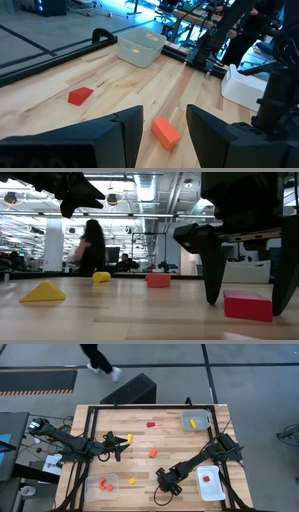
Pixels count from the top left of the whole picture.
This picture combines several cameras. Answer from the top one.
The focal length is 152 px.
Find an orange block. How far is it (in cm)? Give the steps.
Position in the image: (164, 132)
Edges: (155, 119), (176, 146)
Size in the image = sqrt((176 - 155)**2 + (146 - 119)**2) = 34 px
Physical size ~ 7.1 cm
Depth = focal length * physical size / size in the image = 152 * 7.1 / 34 = 31.7 cm
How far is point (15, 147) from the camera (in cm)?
3.5
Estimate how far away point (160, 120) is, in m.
0.337
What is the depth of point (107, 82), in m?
0.439
